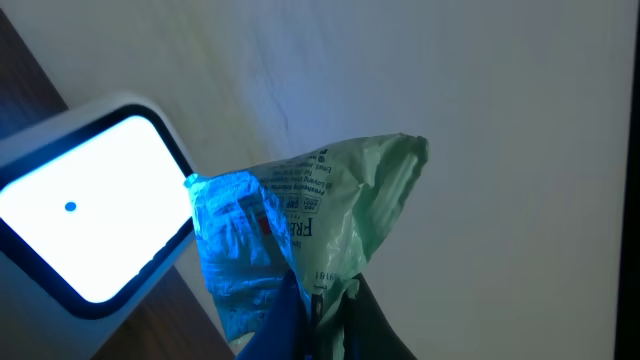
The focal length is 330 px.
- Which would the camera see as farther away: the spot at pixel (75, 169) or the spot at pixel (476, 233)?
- The spot at pixel (476, 233)
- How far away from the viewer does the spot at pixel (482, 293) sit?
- 27.6 cm
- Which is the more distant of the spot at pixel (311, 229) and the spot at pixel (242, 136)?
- The spot at pixel (242, 136)
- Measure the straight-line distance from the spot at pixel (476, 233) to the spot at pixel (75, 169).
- 25.6 cm
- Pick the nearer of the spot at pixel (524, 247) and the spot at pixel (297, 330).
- The spot at pixel (297, 330)
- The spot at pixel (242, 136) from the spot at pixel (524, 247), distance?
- 23.6 cm
